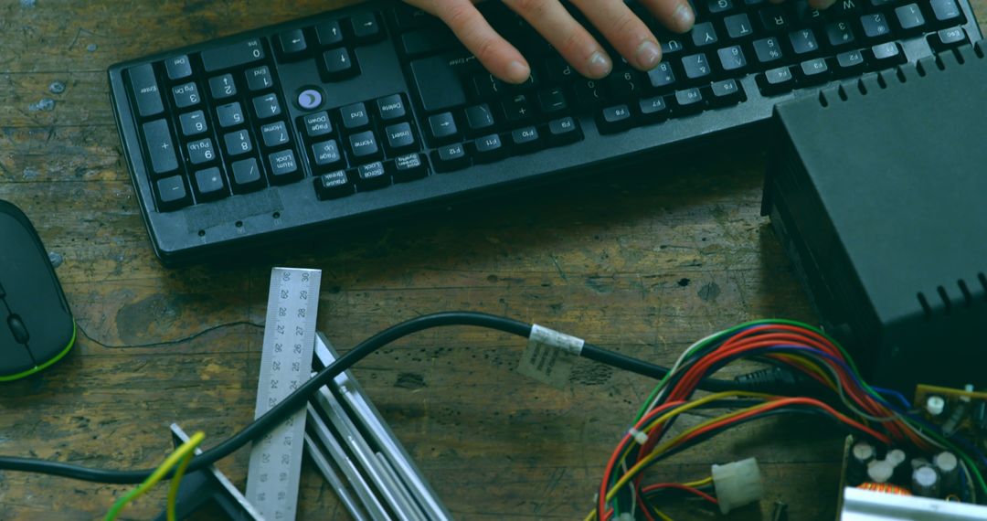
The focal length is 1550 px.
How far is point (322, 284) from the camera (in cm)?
85.3
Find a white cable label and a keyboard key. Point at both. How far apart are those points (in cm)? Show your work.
White cable label: at (550, 356), depth ≈ 80.2 cm
Keyboard key: at (232, 55), depth ≈ 86.5 cm
Gap in the image plane ≈ 23.9 cm
Depth gap = 86.5 − 80.2 = 6.3 cm
Total distance = √(gap in the image plane² + depth gap²) = √(23.9² + 6.3²) = 24.7 cm
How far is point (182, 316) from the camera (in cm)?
84.5
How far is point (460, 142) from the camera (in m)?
0.851
